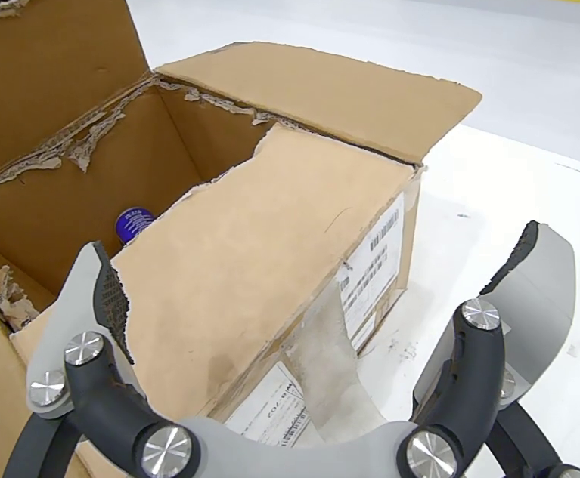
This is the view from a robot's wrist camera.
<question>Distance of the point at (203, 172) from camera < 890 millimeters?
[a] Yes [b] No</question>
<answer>a</answer>
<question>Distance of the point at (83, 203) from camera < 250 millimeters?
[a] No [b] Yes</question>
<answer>a</answer>
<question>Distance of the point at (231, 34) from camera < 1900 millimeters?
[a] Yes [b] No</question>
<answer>b</answer>
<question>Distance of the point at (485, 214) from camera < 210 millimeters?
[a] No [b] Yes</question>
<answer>a</answer>
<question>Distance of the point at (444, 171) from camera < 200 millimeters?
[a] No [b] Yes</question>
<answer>a</answer>
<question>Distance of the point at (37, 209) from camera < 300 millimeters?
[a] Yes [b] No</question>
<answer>b</answer>
